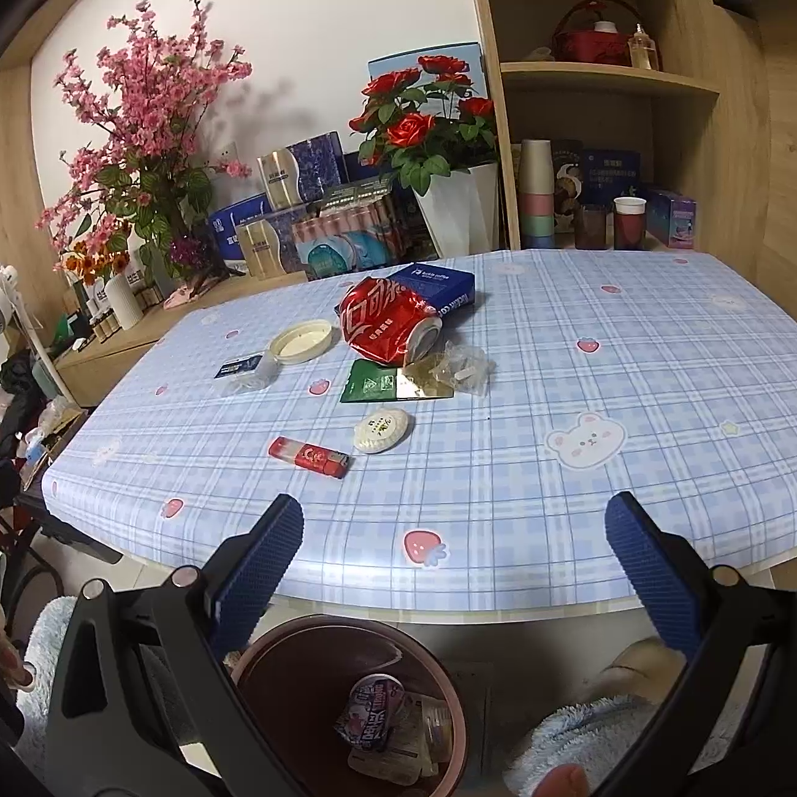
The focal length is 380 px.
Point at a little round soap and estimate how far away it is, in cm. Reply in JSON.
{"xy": [382, 423], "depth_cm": 31.8}
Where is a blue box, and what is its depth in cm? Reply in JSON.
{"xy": [440, 286], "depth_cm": 47.0}
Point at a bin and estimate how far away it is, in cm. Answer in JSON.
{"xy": [271, 650], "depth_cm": 31.4}
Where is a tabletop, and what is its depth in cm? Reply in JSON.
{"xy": [639, 381], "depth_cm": 33.8}
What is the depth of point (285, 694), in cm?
33.3
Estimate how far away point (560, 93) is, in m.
0.689
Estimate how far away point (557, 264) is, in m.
0.589
